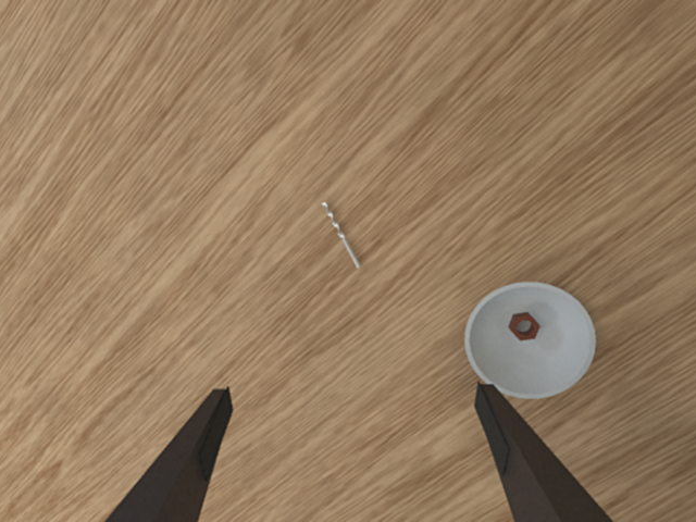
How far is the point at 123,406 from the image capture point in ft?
1.135

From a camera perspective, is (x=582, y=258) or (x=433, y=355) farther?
(x=433, y=355)

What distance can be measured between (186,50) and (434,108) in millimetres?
188

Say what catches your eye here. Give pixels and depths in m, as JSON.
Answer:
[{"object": "bowl", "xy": [535, 357], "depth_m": 0.252}]

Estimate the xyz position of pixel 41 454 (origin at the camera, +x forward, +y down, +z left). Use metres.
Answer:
(0.379, 0.191, 0.302)

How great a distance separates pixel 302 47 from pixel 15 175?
27.9 cm

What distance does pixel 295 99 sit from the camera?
10.56 inches

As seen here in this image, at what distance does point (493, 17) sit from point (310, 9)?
0.119 metres

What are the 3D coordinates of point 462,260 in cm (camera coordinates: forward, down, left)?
(25.8, 0.0, -7.9)

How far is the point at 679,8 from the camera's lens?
0.689 feet

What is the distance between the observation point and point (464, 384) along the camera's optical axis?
27.0 centimetres

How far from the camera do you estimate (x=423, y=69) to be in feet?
0.806

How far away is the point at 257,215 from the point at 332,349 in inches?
4.60

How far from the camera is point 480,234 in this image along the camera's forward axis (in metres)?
0.253

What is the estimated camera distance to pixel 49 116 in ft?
1.043

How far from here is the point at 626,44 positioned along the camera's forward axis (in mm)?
218
